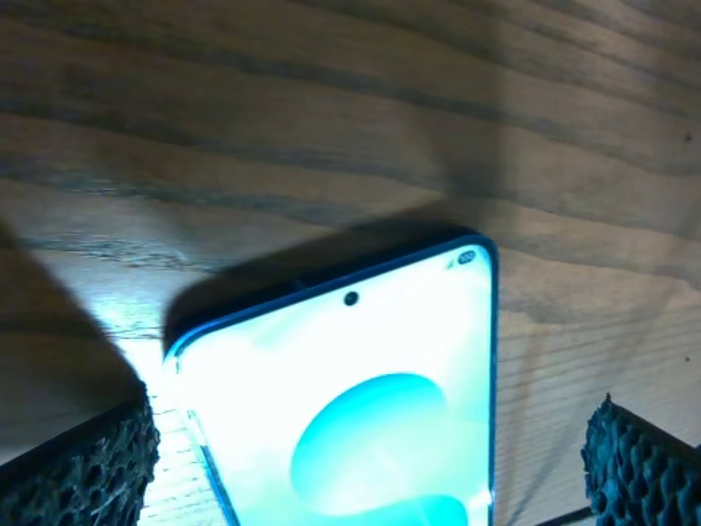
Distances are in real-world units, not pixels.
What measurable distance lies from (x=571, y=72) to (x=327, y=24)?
64 mm

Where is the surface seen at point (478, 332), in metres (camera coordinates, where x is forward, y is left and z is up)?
(0.117, -0.032, -0.017)

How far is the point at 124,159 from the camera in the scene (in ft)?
0.255

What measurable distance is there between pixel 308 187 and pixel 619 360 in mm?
147

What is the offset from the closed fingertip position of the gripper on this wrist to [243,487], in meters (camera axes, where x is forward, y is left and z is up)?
(0.009, 0.027, -0.015)

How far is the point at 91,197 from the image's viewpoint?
7.8 cm

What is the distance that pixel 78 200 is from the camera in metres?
0.077

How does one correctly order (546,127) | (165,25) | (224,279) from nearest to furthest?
(165,25)
(224,279)
(546,127)

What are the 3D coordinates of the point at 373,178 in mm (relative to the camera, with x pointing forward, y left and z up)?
(99, -5, 17)

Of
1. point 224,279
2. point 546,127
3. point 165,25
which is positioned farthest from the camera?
point 546,127

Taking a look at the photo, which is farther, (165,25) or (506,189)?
(506,189)

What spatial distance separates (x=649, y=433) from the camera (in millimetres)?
78

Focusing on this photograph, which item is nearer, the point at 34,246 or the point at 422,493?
the point at 34,246

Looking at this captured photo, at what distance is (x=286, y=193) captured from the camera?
9.2 cm

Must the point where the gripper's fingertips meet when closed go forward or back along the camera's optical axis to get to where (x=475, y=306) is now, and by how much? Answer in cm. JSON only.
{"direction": "forward", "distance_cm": 1.8}

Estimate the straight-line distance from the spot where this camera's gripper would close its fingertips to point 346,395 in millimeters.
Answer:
13

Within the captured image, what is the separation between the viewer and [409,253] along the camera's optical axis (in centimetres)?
11.1

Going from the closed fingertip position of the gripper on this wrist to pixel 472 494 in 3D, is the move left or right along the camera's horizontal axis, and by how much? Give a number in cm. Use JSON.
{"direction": "right", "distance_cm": 3.4}

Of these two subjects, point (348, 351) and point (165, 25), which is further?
point (348, 351)

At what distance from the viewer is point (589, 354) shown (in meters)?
0.164

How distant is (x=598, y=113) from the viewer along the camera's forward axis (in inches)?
4.72

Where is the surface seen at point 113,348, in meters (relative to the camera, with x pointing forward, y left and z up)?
(0.089, 0.043, -0.016)

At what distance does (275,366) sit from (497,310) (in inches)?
2.36

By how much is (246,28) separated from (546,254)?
9.8cm

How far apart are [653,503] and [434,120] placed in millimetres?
81

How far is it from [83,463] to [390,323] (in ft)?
0.201

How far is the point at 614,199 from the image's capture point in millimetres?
137
